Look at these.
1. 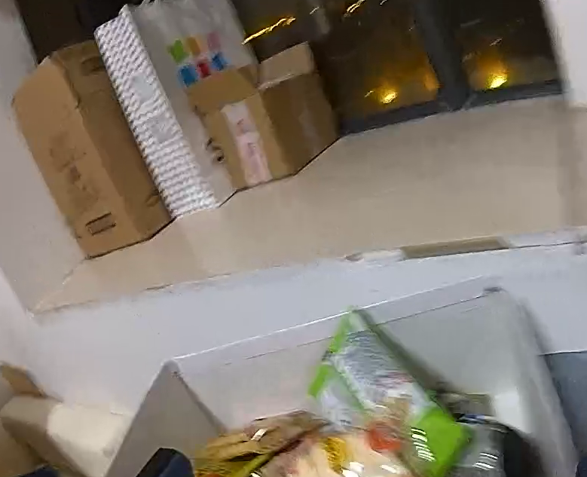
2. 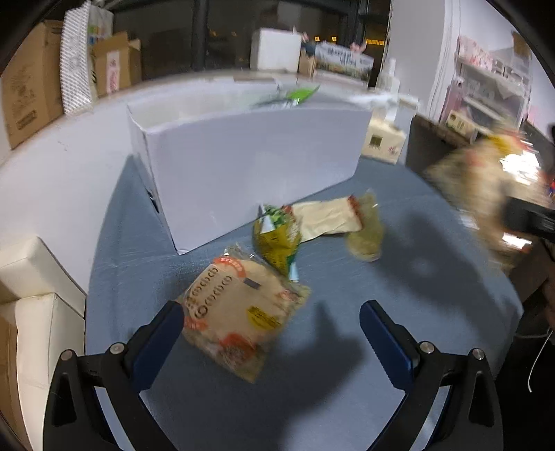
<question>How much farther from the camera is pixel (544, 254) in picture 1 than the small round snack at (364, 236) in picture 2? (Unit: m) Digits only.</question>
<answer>0.11</answer>
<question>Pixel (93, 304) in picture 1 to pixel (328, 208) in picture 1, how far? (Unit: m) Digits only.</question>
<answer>0.38</answer>
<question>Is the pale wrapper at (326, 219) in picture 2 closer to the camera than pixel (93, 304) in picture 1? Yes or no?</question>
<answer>Yes.</answer>
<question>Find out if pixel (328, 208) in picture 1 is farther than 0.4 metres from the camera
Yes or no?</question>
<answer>Yes.</answer>
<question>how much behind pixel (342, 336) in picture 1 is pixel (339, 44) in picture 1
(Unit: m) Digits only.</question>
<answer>0.57</answer>
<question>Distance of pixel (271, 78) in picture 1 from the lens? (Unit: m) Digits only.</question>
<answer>0.93</answer>
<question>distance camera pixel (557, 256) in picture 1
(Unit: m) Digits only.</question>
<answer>0.31</answer>
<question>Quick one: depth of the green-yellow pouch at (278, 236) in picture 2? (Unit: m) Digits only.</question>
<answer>0.17</answer>
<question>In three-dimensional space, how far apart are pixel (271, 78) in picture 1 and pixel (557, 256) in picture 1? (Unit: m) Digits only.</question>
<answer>0.75</answer>
